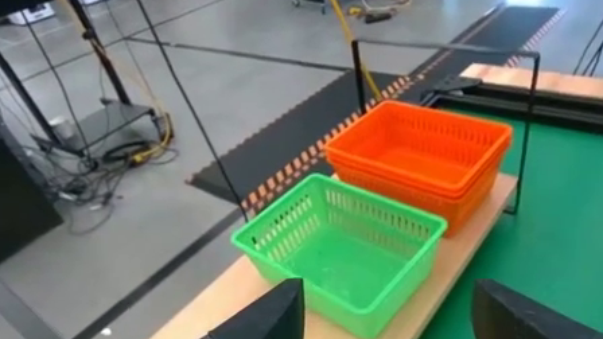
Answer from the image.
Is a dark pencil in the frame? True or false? False.
